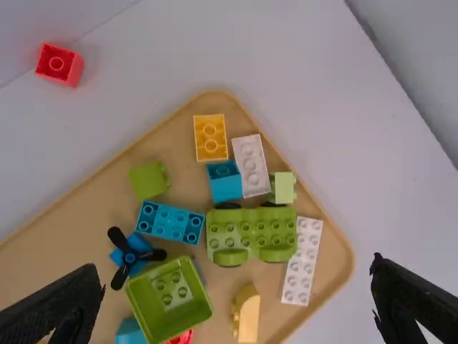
> Someone behind the camera is looking at the red brick @ (59, 64). Which way should they turn their head to see the yellow brick @ (210, 137), left or right?
Right
> Which way does the red brick @ (59, 64) slide in the picture if it's pulled away from the curved yellow block @ (247, 315), right or left?
Left
